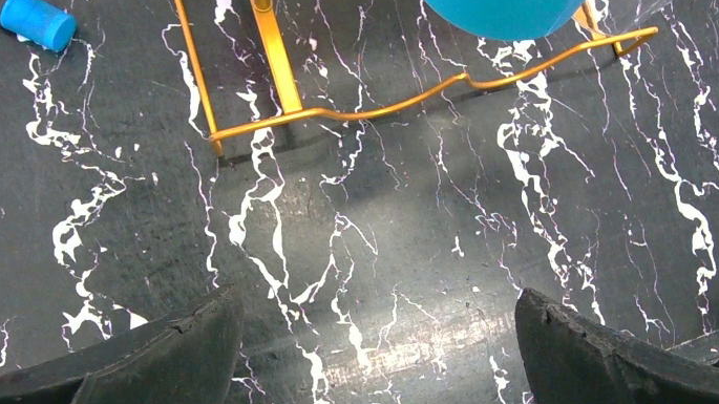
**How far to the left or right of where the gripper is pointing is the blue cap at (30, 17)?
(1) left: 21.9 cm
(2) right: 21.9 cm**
(1) left: 21.9 cm

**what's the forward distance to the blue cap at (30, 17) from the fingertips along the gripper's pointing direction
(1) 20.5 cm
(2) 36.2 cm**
(1) 20.5 cm

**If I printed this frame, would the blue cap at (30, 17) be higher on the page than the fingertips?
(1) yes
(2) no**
(1) yes

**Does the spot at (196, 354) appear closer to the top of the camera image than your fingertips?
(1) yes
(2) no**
(2) no

